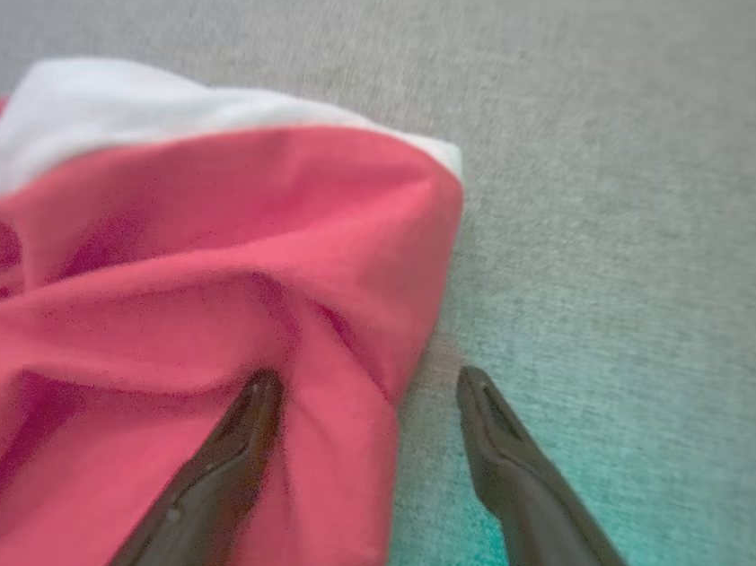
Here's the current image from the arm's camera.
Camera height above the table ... 10.9 cm.
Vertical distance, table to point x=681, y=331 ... 0.0 cm.
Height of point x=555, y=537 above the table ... 3.5 cm.
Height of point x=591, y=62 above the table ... 0.0 cm.
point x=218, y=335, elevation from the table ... 2.2 cm.
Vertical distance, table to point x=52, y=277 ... 3.3 cm.
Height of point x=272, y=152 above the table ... 4.0 cm.
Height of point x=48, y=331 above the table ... 3.0 cm.
